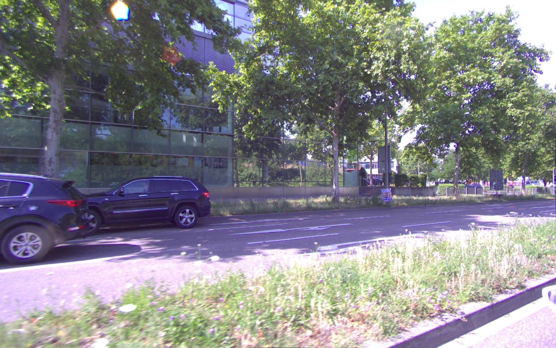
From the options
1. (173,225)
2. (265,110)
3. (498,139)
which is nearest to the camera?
(173,225)

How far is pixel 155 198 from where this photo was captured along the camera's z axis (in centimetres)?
940

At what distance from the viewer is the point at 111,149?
66.6ft

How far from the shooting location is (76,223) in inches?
230

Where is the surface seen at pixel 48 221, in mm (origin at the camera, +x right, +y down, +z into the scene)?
(-4379, 831, 5398)

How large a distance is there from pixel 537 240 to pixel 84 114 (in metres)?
28.7

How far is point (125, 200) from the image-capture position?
8.98 meters

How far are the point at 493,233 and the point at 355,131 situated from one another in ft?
52.9

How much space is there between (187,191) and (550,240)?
951 centimetres

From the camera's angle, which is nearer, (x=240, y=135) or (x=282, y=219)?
(x=282, y=219)

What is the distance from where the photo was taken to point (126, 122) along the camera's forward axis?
68.2ft

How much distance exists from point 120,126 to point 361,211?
67.4 feet

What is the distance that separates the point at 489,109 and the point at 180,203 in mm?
23689

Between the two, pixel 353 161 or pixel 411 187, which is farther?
pixel 411 187

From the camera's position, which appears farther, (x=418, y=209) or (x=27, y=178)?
(x=418, y=209)

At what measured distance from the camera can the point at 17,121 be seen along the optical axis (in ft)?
72.9

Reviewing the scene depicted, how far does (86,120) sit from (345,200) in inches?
837

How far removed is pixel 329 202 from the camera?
16999mm

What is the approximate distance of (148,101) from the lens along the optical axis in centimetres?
1177

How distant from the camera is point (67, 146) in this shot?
750 inches

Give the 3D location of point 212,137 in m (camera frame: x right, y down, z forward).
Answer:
(-7.04, -3.87, 29.49)

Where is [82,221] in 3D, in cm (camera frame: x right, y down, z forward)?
(-412, 92, 593)

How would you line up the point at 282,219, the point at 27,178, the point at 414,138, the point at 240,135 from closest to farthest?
1. the point at 27,178
2. the point at 282,219
3. the point at 414,138
4. the point at 240,135
